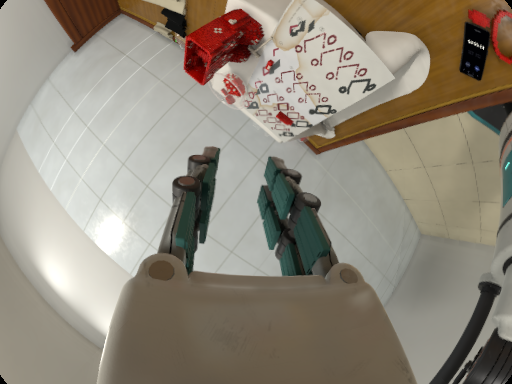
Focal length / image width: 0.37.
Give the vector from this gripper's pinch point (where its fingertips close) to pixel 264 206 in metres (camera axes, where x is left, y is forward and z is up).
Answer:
(-0.019, 0.006, -0.015)

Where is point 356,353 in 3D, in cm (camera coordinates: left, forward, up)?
(-2.6, 3.1, -4.2)

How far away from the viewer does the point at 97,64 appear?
0.767 metres

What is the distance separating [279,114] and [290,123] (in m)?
0.044

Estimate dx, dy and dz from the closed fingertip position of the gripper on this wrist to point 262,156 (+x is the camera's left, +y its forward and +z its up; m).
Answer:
(-0.049, 0.925, 0.200)

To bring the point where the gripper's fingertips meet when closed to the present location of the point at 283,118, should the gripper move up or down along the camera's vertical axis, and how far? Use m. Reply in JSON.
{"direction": "up", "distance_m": 0.221}

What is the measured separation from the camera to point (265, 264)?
3.543ft

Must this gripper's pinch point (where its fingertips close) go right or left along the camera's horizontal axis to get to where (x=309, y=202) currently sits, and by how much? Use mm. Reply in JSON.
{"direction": "right", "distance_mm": 41}

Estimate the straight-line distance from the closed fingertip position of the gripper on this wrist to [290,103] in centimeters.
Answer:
42.7

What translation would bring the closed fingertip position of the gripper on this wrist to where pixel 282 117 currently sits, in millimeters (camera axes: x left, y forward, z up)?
(-93, 395, 224)

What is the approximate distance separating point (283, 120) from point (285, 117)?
13mm

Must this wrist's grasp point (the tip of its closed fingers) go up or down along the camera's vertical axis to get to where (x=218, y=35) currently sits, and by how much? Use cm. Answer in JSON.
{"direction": "up", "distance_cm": 29.3}

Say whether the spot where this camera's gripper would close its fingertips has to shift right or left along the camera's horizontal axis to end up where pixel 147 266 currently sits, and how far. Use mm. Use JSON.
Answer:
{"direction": "left", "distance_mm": 19}

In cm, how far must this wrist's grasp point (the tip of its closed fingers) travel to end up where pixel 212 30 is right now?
33.4

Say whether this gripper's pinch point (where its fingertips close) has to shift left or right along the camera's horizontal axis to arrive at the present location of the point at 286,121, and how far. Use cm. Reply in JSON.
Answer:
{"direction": "right", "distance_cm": 10.5}

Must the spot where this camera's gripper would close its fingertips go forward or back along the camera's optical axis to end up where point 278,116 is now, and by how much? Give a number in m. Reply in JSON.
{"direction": "forward", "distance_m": 0.393}

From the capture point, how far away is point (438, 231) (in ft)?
4.250

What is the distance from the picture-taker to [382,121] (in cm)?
59.3

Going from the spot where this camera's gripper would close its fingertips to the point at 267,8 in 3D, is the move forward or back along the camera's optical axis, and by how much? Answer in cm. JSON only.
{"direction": "forward", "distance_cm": 11.3}

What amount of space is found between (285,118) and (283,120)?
0.010 m
